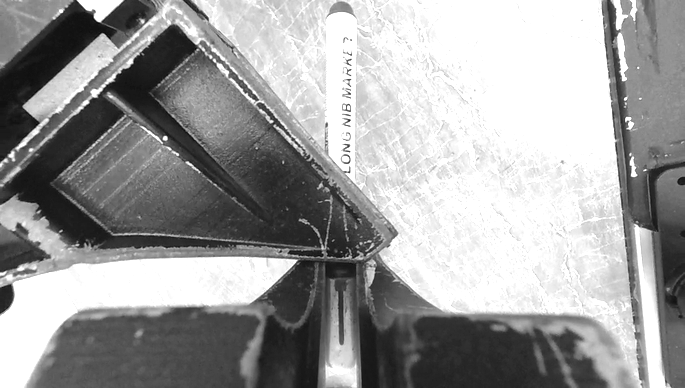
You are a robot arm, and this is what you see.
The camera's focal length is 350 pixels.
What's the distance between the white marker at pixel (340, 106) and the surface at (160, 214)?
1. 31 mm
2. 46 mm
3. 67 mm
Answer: 3. 67 mm
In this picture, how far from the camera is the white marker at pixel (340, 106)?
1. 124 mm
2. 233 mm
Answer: 1. 124 mm
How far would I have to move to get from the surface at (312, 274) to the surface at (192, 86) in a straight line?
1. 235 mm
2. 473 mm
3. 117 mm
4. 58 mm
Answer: 4. 58 mm
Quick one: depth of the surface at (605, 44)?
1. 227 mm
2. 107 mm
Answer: 1. 227 mm
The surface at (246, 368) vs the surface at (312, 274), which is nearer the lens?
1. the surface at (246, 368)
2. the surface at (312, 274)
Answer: 1. the surface at (246, 368)
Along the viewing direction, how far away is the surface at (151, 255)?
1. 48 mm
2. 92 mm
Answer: 2. 92 mm
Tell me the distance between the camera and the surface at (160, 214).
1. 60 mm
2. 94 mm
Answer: 2. 94 mm
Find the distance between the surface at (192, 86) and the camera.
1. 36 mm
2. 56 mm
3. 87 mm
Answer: 3. 87 mm
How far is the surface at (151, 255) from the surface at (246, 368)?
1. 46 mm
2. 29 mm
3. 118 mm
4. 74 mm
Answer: 4. 74 mm
